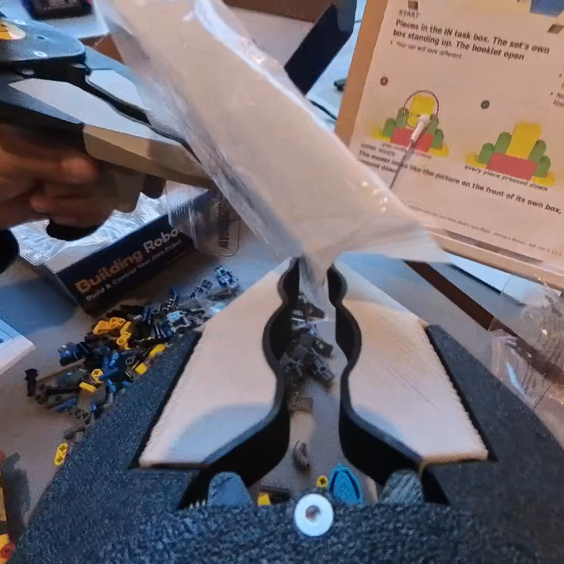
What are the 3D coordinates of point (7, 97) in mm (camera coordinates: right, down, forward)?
(-124, -84, 174)

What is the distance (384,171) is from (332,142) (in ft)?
0.767

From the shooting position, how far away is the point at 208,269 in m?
0.392

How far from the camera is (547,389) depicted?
0.710 ft

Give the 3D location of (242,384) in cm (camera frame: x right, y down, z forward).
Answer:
(-0.9, 2.4, 7.9)

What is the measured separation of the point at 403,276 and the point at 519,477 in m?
0.328

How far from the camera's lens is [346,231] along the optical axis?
0.341 ft

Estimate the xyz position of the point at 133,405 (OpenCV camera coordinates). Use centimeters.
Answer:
(-3.2, 2.7, 7.6)

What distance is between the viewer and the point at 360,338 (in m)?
0.092

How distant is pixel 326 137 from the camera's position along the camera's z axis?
4.16 inches

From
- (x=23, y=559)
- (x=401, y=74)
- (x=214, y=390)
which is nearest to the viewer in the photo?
(x=23, y=559)

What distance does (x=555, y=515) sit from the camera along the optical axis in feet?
0.162

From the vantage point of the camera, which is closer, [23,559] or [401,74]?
[23,559]

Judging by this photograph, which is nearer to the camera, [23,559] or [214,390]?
[23,559]

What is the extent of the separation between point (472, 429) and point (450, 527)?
2.3cm

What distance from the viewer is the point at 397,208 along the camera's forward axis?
9.9 cm

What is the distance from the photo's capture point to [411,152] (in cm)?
30.2

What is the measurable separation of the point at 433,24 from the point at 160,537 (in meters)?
0.357

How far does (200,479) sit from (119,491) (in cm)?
1.3

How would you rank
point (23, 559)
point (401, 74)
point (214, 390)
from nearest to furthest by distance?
point (23, 559) < point (214, 390) < point (401, 74)

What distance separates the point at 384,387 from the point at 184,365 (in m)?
0.048

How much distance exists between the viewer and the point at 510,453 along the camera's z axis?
0.194 feet
